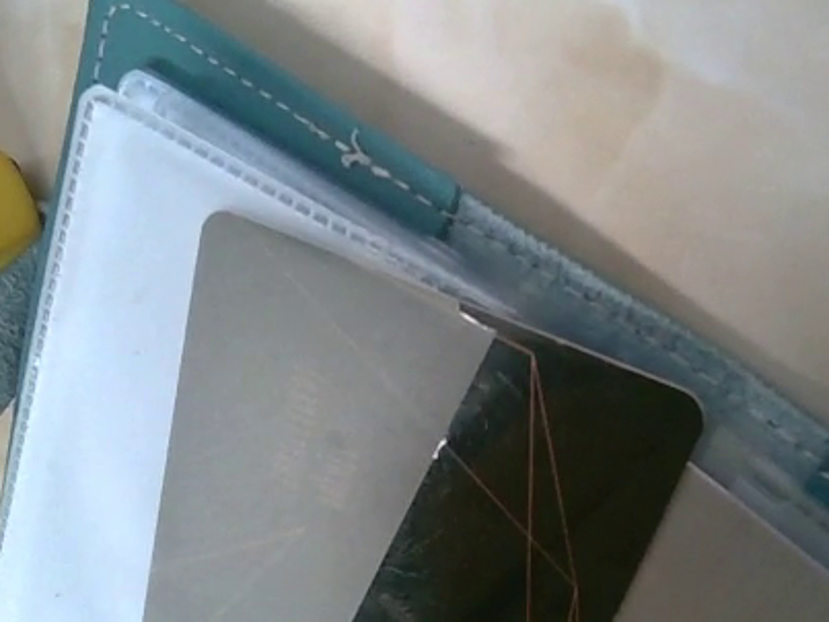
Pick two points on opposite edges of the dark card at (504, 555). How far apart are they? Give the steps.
Real size ≈ 2.4 cm
Edges: (411, 509), (617, 611)
Size in pixels = √((617 − 411)² + (611 − 509)²) = 230 px
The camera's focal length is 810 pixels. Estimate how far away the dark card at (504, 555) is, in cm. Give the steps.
Distance = focal length × real size / size in pixels = 810 × 2.4 / 230 = 8.5 cm
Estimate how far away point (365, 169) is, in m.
0.087
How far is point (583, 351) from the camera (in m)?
0.076
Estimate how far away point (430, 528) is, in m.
0.087
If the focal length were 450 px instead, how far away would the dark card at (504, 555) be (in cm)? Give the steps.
Distance = focal length × real size / size in pixels = 450 × 2.4 / 230 = 4.7 cm
